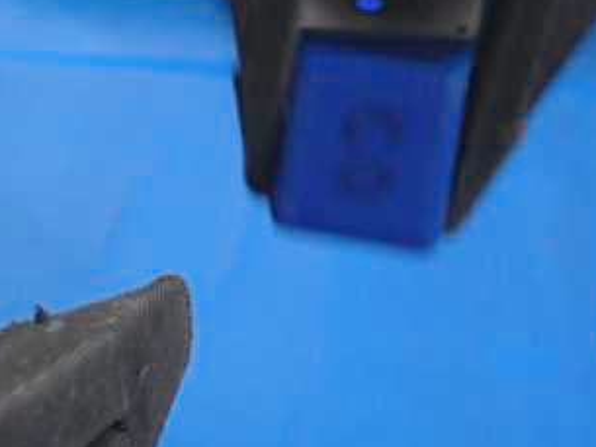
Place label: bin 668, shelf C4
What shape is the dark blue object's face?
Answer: Roughly rectangular
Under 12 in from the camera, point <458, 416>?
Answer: no
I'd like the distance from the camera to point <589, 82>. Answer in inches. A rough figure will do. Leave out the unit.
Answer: 24
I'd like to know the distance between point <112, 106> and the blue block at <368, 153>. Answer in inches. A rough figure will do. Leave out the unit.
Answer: 15
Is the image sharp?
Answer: No, it's blurry
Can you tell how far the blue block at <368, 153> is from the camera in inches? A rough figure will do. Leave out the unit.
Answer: 8
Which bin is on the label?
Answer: Bin 668
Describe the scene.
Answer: A dark blue block with faint dark markings is held between two dark gripper fingers at the top of the view. Another dark, ridged finger or jaw reaches in from the lower left. Behind them is a plain bright blue surface.
